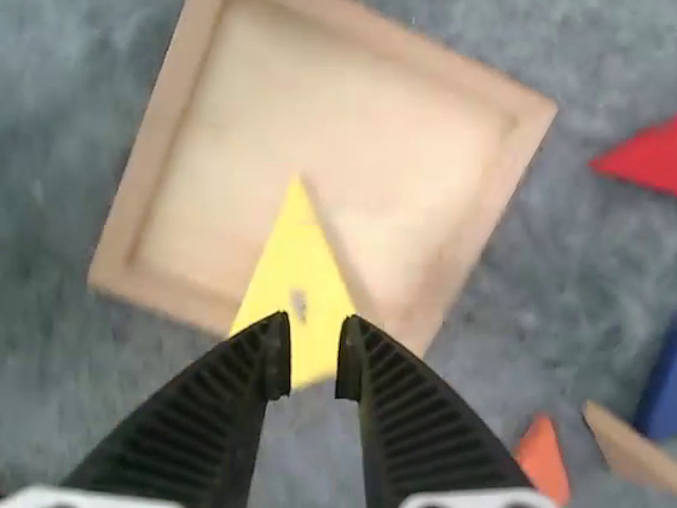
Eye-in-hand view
What's the length of the vector from the red triangle seen at (665, 155) to point (334, 270) (m)? Number only.
0.120
How far is point (105, 150) away from point (485, 5) (m)? Number only.
0.134
How far are point (194, 282) and point (125, 226) from each other (m)? Number only.
0.030
Point (415, 405) and point (194, 282): which one is nearer to the camera?
point (415, 405)
what is distance of the red triangle seen at (665, 155) to the camera
[m] Number only.
0.185
How far into the scene is point (485, 5), counting from the camera (m)? Number only.
0.177
distance camera point (341, 104)
[m] Number only.
0.181
does the camera sit more than 0.4m from point (125, 226)
Answer yes or no.
no
